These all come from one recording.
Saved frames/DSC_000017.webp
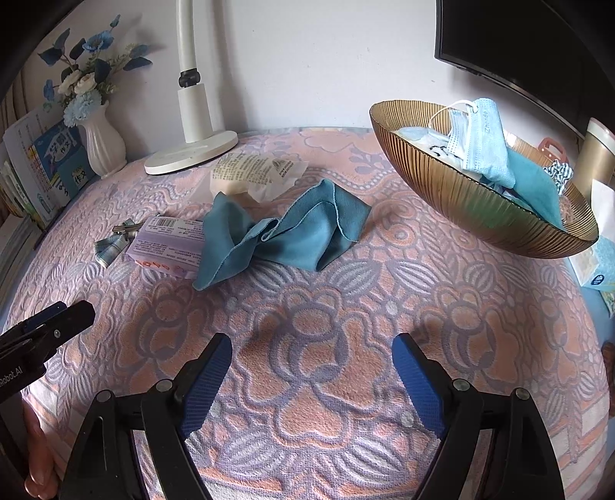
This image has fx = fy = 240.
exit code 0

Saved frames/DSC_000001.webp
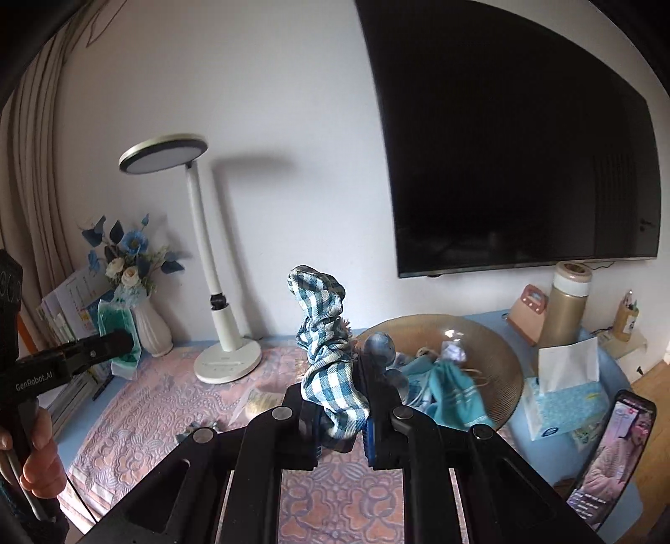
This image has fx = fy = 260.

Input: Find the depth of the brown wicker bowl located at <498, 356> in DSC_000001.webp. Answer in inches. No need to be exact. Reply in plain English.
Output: Looks like 13 inches.
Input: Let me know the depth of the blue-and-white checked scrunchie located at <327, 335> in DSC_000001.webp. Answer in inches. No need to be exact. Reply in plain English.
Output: About 4 inches.
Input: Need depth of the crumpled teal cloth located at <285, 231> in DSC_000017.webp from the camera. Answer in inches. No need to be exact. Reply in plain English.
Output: About 6 inches.
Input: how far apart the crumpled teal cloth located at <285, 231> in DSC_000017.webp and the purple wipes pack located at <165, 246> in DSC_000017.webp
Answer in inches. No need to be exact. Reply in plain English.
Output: Best guess: 4 inches.
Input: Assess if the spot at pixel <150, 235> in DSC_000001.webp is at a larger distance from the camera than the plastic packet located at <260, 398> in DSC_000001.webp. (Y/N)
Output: Y
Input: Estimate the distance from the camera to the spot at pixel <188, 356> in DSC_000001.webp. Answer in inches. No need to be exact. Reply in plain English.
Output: It's roughly 22 inches from the lens.
